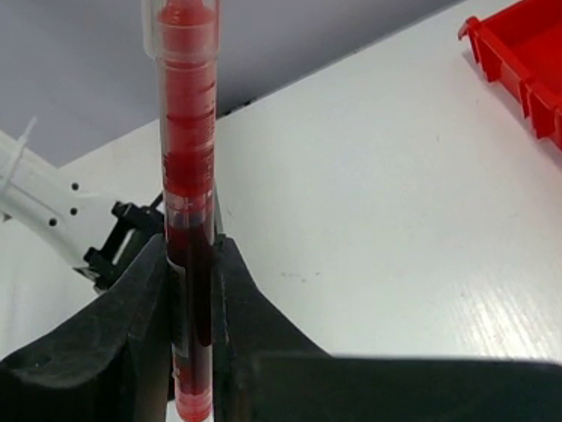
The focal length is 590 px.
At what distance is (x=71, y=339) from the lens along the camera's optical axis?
3.16 inches

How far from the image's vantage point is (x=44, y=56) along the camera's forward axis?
0.69 m

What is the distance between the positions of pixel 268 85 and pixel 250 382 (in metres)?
0.78

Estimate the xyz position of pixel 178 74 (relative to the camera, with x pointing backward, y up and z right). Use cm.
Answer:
(-9.5, 2.2, -1.7)

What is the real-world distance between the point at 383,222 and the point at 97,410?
0.55 metres

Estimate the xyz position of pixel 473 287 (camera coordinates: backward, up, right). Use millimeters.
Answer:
(-518, -63, 160)

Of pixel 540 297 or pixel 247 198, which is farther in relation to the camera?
pixel 247 198

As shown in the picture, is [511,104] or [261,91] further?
[261,91]

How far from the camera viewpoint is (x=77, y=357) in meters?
0.07

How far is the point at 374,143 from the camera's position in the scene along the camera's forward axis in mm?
643

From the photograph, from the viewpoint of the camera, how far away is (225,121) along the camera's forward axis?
2.509 feet

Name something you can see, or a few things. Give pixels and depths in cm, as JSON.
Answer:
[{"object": "red pen", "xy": [189, 104], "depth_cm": 9.9}]

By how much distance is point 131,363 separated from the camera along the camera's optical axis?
0.07 m

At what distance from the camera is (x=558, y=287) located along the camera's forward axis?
492mm

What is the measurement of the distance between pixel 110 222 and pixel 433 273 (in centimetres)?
28.4

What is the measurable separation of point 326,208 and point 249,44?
0.836 feet

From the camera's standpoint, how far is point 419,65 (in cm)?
68.0

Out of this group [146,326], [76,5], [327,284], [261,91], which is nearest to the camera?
[146,326]
